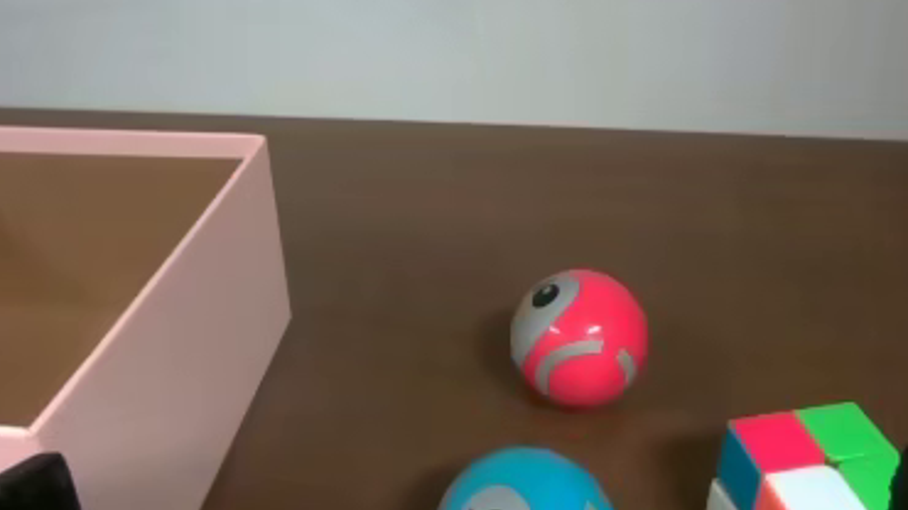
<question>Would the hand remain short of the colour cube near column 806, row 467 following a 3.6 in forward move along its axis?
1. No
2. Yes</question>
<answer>2</answer>
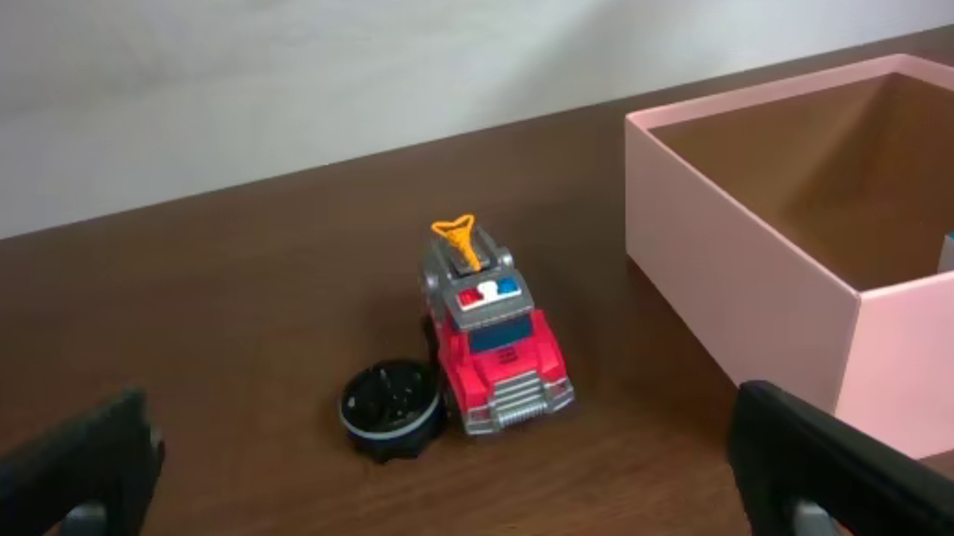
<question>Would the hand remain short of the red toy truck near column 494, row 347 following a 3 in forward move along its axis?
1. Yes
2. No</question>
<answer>1</answer>
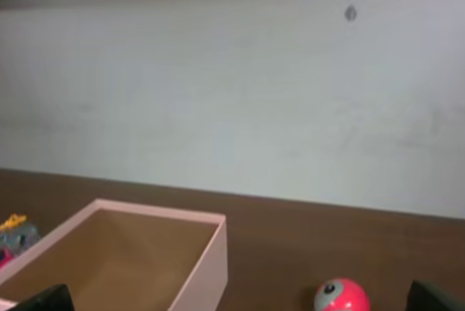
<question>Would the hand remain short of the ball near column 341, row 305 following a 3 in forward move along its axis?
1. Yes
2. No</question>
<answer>1</answer>
